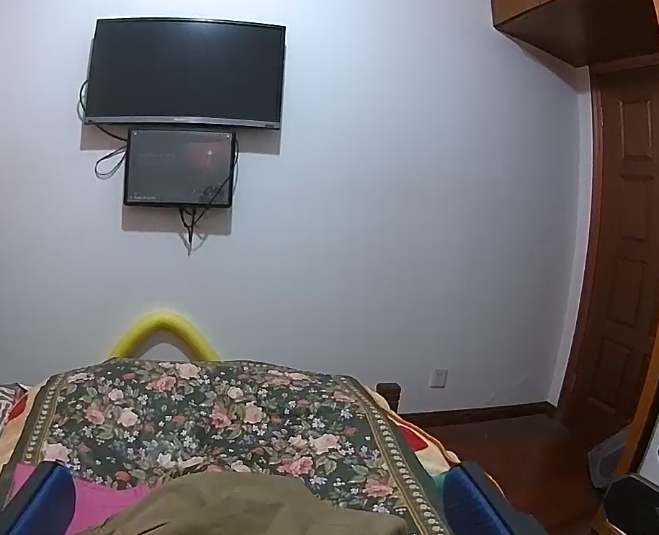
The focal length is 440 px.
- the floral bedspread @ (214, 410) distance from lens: 85.3 cm
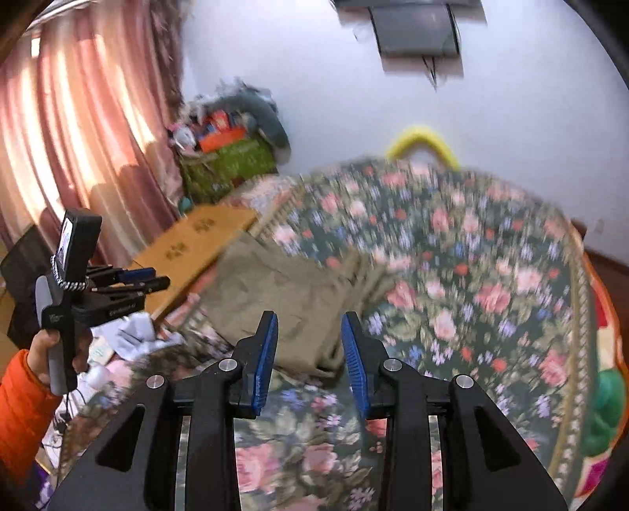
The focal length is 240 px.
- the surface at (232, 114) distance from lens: 125.9 cm
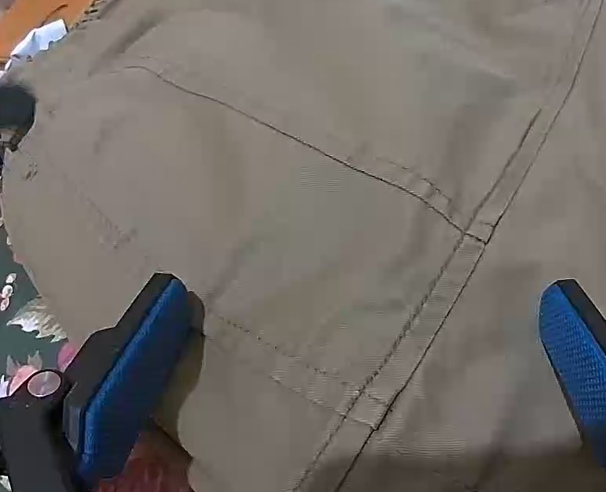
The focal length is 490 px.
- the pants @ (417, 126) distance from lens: 14.1 cm
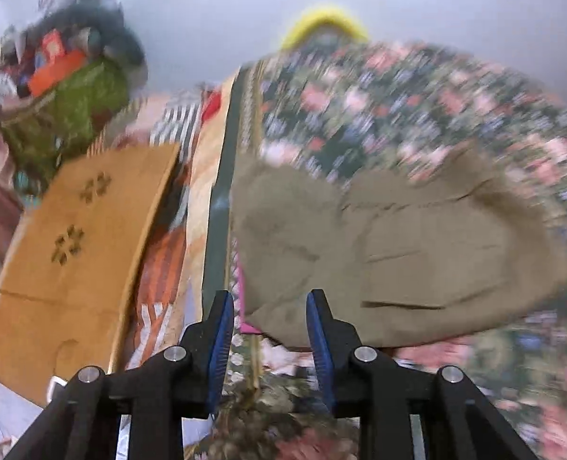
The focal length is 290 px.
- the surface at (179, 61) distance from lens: 114.8 cm
